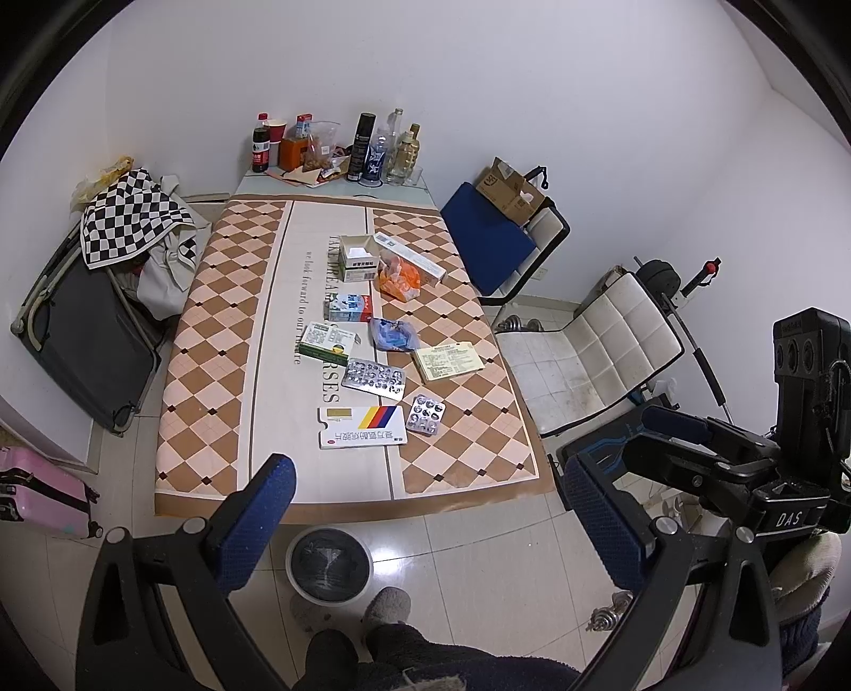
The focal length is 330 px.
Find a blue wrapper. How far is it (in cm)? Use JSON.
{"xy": [392, 335], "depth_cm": 64.7}
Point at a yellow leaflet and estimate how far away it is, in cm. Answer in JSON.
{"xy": [450, 362], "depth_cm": 65.8}
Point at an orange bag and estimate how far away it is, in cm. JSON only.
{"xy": [399, 279], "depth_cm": 71.7}
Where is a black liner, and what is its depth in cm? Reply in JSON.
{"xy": [328, 564], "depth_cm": 91.6}
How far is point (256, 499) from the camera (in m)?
0.081
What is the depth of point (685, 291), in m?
1.418
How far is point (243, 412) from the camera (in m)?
0.478
